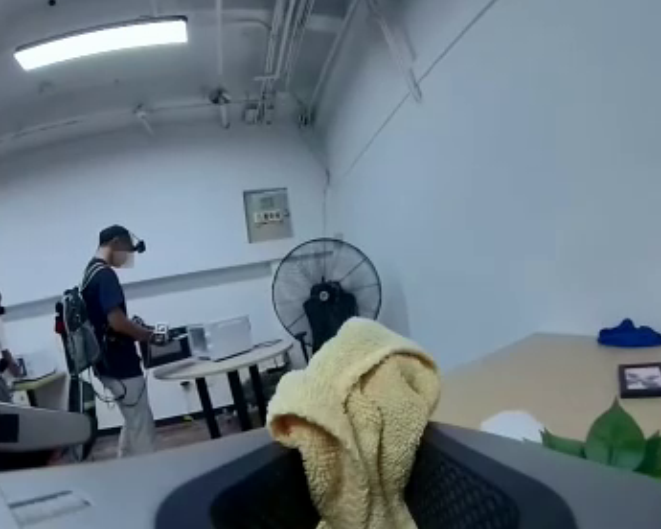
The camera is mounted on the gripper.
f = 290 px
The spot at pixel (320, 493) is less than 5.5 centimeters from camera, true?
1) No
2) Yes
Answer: 1) No
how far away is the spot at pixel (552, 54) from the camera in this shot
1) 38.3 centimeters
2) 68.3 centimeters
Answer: 2) 68.3 centimeters
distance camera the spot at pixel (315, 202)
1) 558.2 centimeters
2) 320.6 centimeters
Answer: 2) 320.6 centimeters
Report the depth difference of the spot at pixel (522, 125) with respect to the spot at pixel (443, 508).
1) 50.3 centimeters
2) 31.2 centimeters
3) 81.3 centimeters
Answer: 3) 81.3 centimeters
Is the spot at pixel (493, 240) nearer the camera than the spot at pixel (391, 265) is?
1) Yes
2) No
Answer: 1) Yes
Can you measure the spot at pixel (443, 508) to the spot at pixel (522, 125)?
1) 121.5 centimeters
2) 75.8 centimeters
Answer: 1) 121.5 centimeters
